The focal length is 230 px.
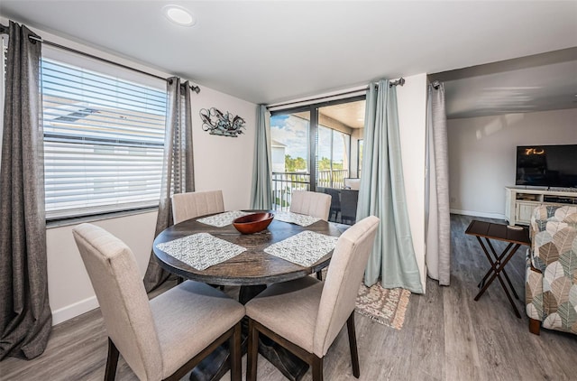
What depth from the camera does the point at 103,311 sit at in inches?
41.3

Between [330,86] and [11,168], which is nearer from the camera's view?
[11,168]

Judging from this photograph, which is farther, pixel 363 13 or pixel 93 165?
pixel 93 165

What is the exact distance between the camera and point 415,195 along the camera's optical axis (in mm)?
2434

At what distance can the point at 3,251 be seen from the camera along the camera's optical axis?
153 cm

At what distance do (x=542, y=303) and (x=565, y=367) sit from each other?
0.37 metres

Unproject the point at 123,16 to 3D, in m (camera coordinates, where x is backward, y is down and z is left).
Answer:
(-1.51, -1.14, 1.09)

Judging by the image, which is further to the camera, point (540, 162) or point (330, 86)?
point (540, 162)

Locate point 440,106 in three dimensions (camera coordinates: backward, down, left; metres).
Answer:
(-2.46, -0.90, -1.62)

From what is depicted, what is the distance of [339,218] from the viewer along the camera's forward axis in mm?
3285

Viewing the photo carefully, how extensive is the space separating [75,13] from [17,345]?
222 cm

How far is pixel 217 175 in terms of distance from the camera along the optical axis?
3072 mm

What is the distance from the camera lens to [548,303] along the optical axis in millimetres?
1611

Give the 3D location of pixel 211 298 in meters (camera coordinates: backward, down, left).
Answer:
(-1.31, 0.61, 0.44)

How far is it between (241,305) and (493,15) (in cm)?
234

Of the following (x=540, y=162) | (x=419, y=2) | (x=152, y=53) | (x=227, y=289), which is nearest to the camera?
(x=419, y=2)

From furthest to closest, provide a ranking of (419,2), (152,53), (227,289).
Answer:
(227,289) → (152,53) → (419,2)

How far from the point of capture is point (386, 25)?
1.56 metres

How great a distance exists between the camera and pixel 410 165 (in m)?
2.43

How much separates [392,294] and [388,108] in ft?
6.22

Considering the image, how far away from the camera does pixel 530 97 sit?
3719 mm

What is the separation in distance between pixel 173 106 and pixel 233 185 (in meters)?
1.29

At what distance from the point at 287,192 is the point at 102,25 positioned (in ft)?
9.16
